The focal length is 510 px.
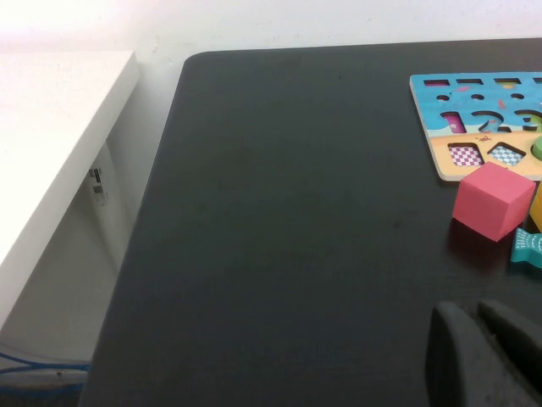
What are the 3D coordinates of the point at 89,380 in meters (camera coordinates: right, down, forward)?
(-0.103, 0.097, 0.293)

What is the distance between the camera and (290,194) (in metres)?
0.422

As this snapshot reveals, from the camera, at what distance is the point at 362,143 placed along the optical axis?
0.481 meters

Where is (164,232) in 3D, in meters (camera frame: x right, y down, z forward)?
(-0.082, 0.018, 0.389)

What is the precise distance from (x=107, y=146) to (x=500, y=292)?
1.770 feet

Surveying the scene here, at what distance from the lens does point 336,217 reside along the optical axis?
0.398 m

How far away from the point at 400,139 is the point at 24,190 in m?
0.333

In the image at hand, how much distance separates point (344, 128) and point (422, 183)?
4.27 inches

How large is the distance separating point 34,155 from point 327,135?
0.270 m

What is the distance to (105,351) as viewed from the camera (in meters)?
0.307

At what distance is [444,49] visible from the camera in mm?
640

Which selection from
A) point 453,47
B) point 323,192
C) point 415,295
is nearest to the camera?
point 415,295

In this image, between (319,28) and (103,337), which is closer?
(103,337)

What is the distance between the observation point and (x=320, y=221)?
395 millimetres

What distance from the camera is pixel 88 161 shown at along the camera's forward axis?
1.666ft

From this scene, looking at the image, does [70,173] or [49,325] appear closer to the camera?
[70,173]

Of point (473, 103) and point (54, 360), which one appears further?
point (54, 360)

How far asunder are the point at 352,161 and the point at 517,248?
0.509 feet

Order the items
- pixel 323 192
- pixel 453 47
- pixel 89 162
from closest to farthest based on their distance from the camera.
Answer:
pixel 323 192 < pixel 89 162 < pixel 453 47

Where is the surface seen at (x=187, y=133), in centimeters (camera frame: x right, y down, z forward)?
(-8.3, -7.3, 50.2)

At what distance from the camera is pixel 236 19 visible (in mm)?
645

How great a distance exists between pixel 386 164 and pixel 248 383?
24.1cm

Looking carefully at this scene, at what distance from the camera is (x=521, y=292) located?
336mm
